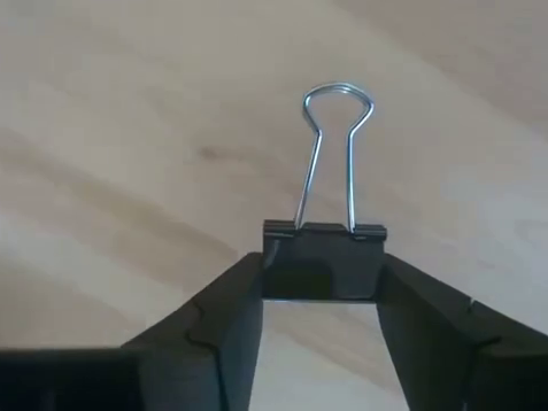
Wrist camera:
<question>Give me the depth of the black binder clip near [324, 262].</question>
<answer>9.4 cm</answer>
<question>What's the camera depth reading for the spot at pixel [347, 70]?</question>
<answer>12.3 cm</answer>
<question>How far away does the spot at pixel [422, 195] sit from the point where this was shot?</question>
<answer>13.3 cm</answer>
